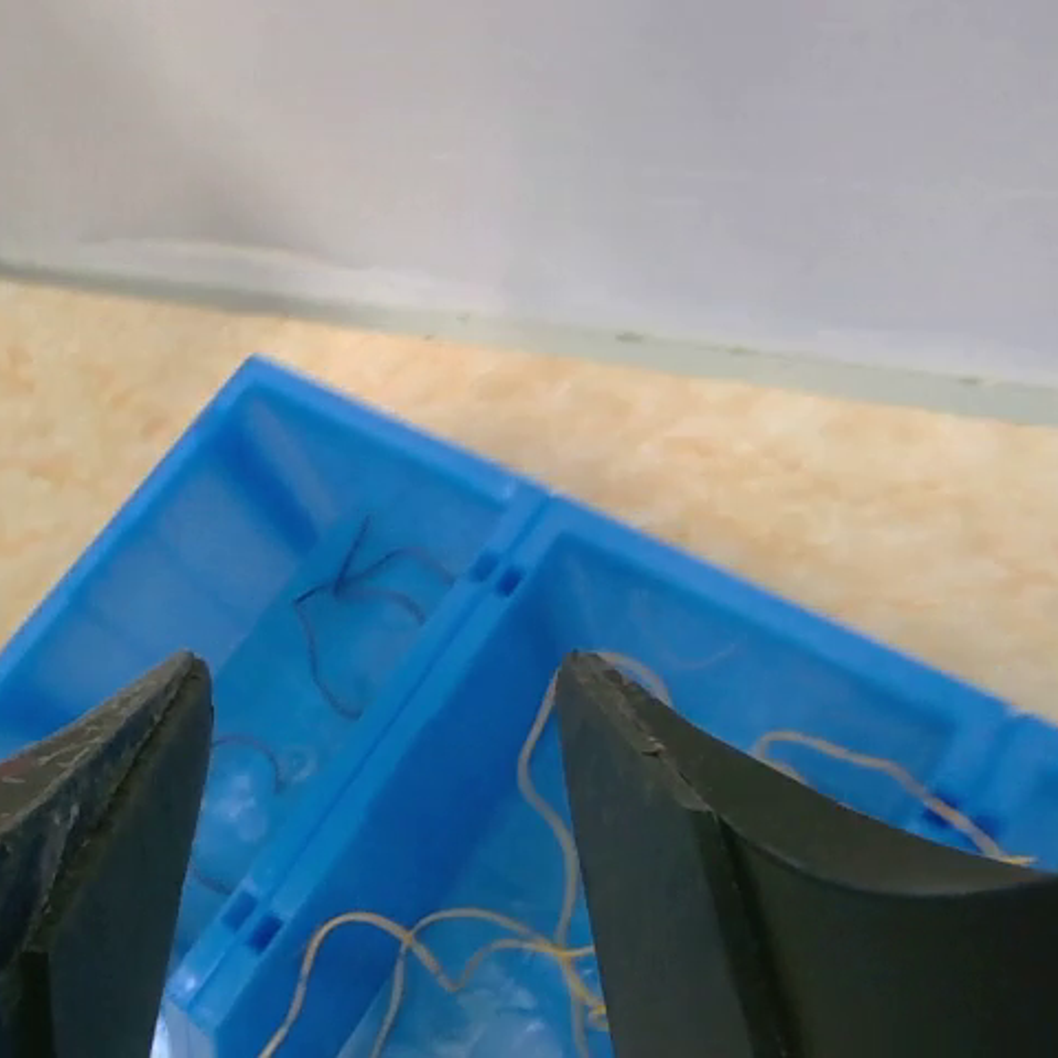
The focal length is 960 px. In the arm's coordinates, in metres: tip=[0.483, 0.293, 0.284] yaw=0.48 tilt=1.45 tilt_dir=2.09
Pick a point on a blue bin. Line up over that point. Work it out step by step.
Blue bin: pixel (382, 585)
Going straight down, the gripper lands at: (578, 952)
Offset right in the image ≈ -0.076 m
Offset up in the image ≈ 0.165 m
Image right, in the arm's axes = (cos(yaw), sin(yaw)) = (cos(0.48), sin(0.48)) = (0.887, 0.462)
Image up, in the arm's axes = (-sin(yaw), cos(yaw)) = (-0.462, 0.887)
Move = offset right · image right + offset up · image up = -0.076 · (0.887, 0.462) + 0.165 · (-0.462, 0.887) = (-0.144, 0.111) m
Goal = tip + move = (0.483, 0.293) + (-0.144, 0.111) = (0.339, 0.404) m
Distance to move = √((-0.144)² + 0.111²) = 0.182 m
Lined up before moving (within 0.02 m)? 0.182 ≥ 0.02, so no
